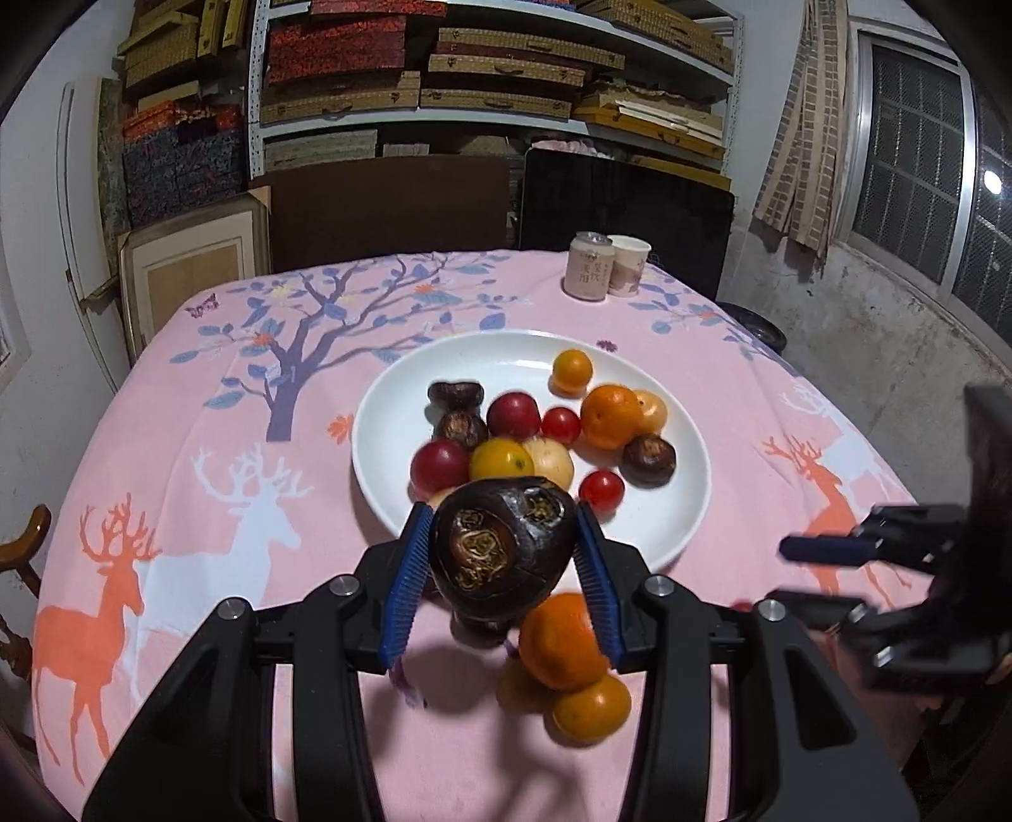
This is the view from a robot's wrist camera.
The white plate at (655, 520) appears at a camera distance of 24.2 cm.
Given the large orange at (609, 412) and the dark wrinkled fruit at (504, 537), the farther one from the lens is the large orange.
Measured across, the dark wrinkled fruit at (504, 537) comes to 4.1 cm.
